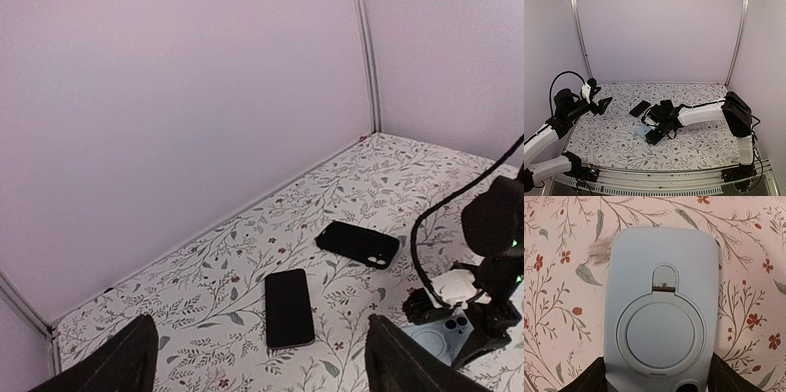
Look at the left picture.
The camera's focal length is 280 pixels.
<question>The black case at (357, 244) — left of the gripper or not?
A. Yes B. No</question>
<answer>B</answer>
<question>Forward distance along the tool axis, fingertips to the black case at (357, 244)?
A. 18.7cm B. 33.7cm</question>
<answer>B</answer>
